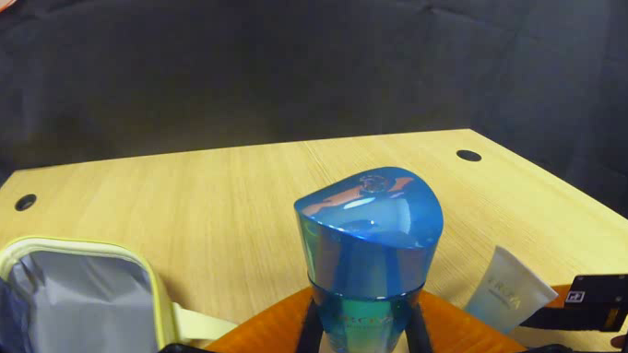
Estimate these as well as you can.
Prompt: Is the spot at <445, 341> in front of the spot at <134, 98>, as seen from the camera?
Response: Yes

Prompt: Give me the depth of the spot at <340, 3>.
Response: Roughly 0.427 meters from the viewpoint.

Prompt: The spot at <227, 0> is how far from the camera?
Response: Depth: 0.385 meters.

